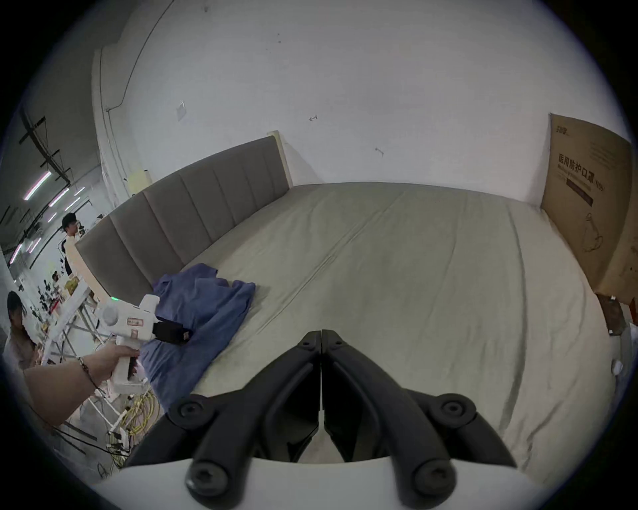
depth reading for the spot at pixel (481, 204) (metres): 0.570
the spot at pixel (390, 308) camera depth (metres): 0.338
the spot at pixel (315, 255) range from camera (metres): 0.520
the spot at pixel (379, 148) depth from viewpoint (metres): 0.820
nearest pick (the spot at pixel (439, 360), the spot at pixel (402, 207)): spot at pixel (439, 360)
the spot at pixel (423, 351) observed depth (metres): 0.254
the spot at pixel (439, 360) to the spot at pixel (402, 207) dist (metres): 0.553
